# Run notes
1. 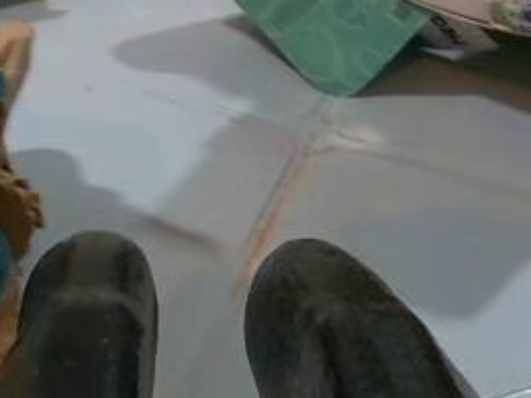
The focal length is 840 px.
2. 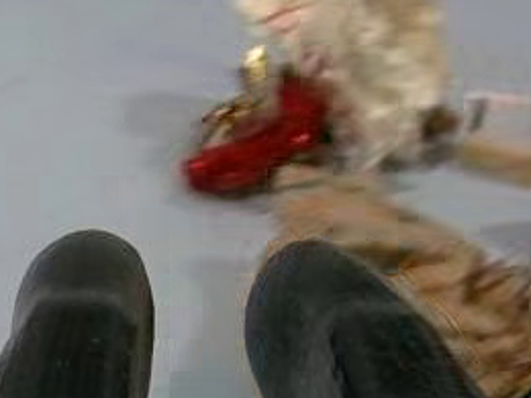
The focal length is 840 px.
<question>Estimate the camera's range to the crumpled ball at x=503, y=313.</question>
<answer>around 0.244 metres</answer>
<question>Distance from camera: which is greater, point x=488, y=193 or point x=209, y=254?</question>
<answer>point x=488, y=193</answer>
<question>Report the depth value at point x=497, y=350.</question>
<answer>around 0.231 metres</answer>
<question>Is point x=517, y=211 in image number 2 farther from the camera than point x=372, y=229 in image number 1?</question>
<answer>yes</answer>
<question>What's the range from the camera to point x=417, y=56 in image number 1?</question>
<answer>around 0.267 metres</answer>
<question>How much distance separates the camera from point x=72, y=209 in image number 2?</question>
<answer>around 0.332 metres</answer>
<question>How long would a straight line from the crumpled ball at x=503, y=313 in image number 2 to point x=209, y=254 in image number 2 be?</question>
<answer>around 0.117 metres</answer>
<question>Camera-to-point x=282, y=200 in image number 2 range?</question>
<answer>around 0.293 metres</answer>
